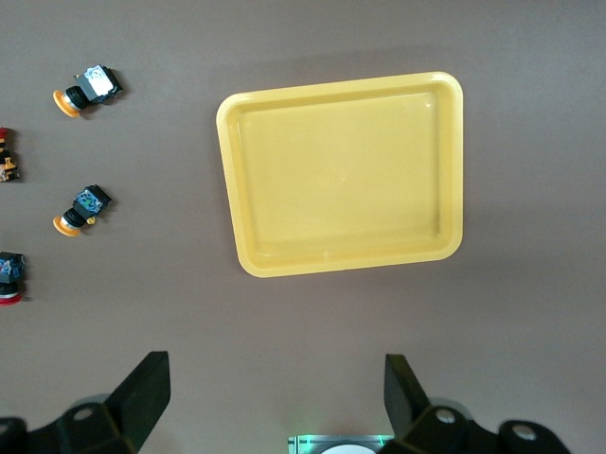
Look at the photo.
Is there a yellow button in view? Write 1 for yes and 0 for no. 0
